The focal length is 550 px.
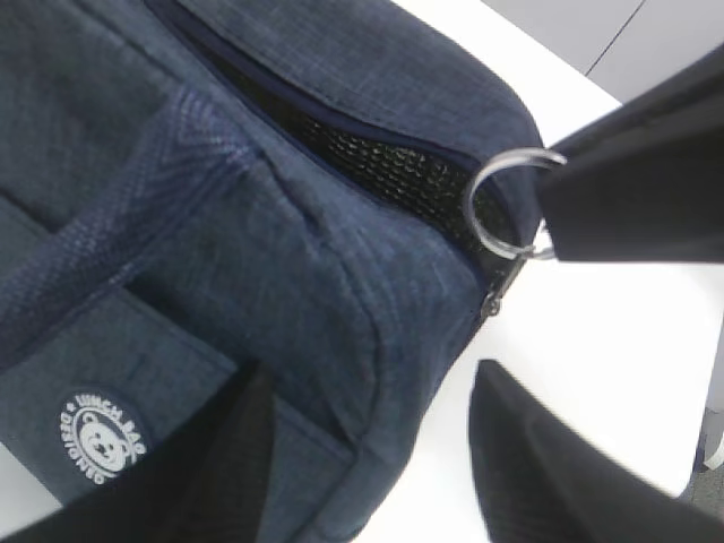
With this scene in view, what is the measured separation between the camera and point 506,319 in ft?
1.203

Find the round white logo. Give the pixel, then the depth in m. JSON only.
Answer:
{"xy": [105, 434], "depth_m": 0.168}

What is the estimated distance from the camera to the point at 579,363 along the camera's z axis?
0.367 m

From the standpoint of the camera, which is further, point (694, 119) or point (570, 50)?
point (570, 50)

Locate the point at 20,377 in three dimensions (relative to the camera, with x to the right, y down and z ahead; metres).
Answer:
(-0.104, 0.038, 0.172)

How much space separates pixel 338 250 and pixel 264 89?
0.240ft

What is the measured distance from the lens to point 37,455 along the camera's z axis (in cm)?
19.3

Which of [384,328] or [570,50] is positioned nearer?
[384,328]

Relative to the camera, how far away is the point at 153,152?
9.7cm

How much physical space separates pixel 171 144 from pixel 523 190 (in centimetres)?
9.5

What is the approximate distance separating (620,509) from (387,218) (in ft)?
0.225

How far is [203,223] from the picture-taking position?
4.24 inches

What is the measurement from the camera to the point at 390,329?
10.7 cm

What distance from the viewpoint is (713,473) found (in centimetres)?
145.6

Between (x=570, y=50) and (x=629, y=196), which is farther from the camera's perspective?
(x=570, y=50)

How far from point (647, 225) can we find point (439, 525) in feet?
0.685

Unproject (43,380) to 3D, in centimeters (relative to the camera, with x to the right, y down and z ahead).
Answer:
(-9.5, 3.8, 16.7)

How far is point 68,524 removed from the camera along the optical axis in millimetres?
64
